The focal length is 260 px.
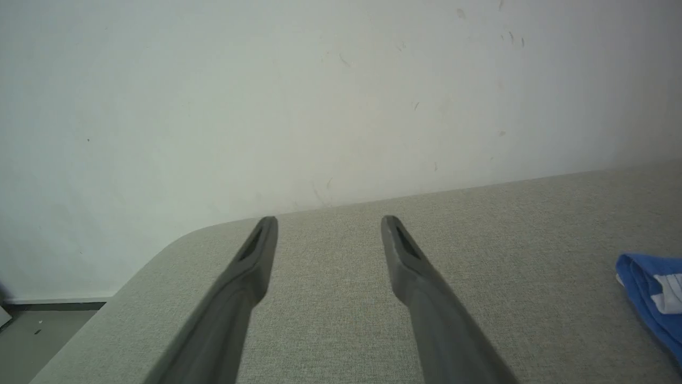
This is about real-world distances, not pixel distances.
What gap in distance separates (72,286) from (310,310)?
1140mm

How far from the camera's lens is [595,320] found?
0.185 m

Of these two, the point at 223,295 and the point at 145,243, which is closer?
the point at 223,295

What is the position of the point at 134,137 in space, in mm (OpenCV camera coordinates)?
(-465, -122, 574)

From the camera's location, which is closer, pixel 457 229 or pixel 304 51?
pixel 457 229

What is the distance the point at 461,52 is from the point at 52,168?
0.986 meters

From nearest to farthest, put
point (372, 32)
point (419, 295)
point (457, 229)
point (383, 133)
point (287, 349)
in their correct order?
point (419, 295)
point (287, 349)
point (457, 229)
point (372, 32)
point (383, 133)

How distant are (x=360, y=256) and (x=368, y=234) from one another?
0.045 m

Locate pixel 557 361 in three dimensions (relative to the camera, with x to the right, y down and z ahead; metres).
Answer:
(0.145, 0.114, 0.171)

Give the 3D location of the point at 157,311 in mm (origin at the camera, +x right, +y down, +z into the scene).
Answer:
(-220, 145, 312)

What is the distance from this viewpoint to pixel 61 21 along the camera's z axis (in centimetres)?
46.5

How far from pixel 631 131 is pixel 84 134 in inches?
44.76

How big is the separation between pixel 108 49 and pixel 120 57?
0.030 meters

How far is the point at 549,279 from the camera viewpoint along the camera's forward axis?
0.224 meters

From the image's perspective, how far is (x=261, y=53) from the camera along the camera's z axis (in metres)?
0.462

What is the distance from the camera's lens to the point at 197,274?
14.25 inches

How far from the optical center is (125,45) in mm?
478

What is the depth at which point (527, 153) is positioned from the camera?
0.493 meters

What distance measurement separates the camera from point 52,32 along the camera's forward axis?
47.6 centimetres

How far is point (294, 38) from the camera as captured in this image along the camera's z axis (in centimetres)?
44.4

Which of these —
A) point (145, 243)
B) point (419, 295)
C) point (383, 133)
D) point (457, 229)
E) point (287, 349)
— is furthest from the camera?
point (145, 243)

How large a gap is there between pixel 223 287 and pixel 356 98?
456 mm
